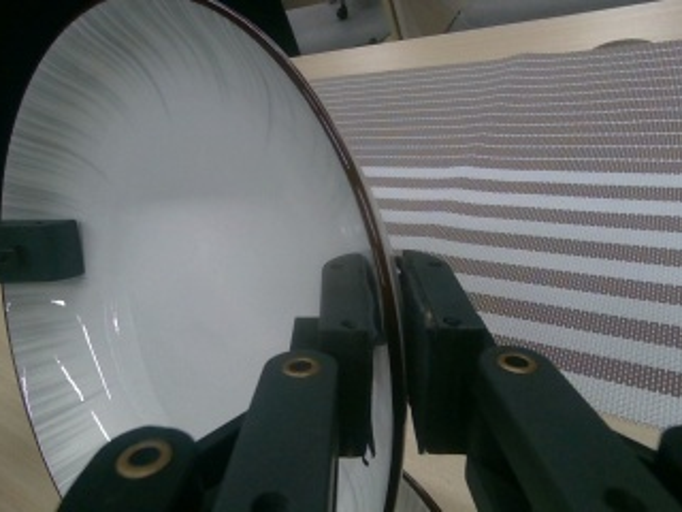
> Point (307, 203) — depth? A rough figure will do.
about 4in
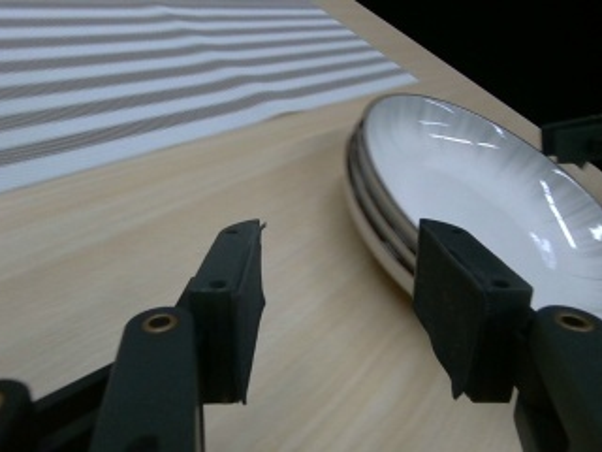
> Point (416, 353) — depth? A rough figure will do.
about 8in
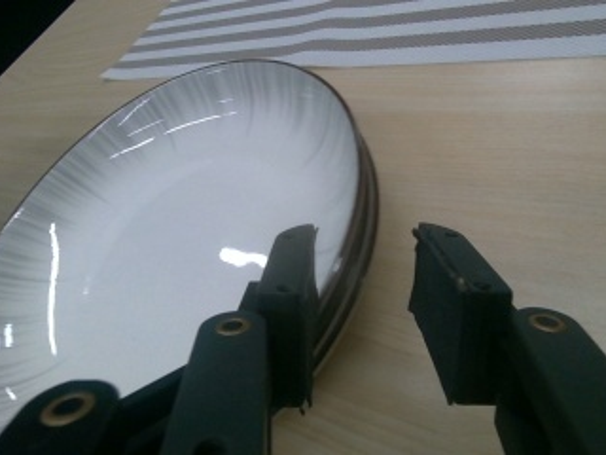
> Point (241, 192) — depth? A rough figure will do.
about 8in
